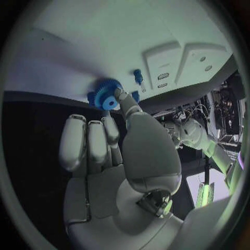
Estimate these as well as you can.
<question>What's the z-distance of the small blue peg at (138, 77) from the camera?</question>
<answer>10.3 cm.</answer>
<question>distance pixel (152, 58) and the small blue peg at (138, 77)</question>
<answer>3.5 cm.</answer>
<question>What depth does the camera see pixel (152, 58) at?</question>
<answer>7.2 cm.</answer>
<question>the depth at pixel (122, 69)?</question>
<answer>9.6 cm.</answer>
<question>Which sits in front relative to the camera, pixel (84, 74) or pixel (110, 87)?</question>
<answer>Pixel (84, 74).</answer>
